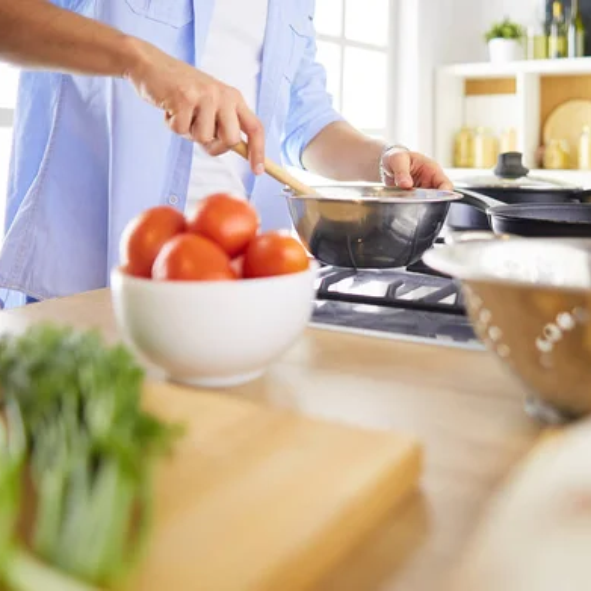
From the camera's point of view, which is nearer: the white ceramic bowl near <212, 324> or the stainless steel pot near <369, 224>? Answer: The white ceramic bowl is closer to the camera.
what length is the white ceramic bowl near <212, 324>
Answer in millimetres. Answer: I'd guess 156 millimetres.
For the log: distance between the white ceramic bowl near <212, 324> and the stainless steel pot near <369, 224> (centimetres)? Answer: Looks like 39.2 centimetres.
